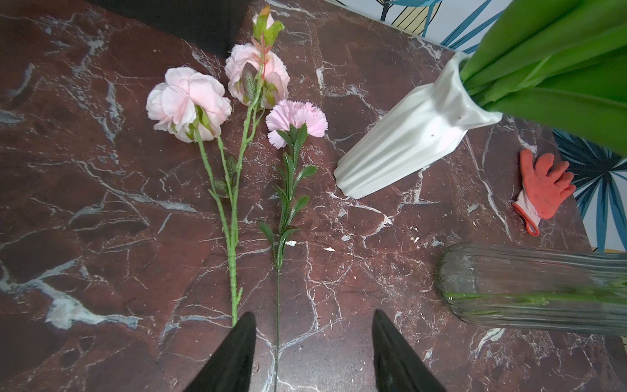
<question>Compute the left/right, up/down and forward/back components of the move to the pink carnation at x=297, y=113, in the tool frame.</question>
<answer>17 millimeters left, 54 millimeters up and 194 millimeters forward</answer>
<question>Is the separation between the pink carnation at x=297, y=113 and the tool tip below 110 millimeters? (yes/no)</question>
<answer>No</answer>
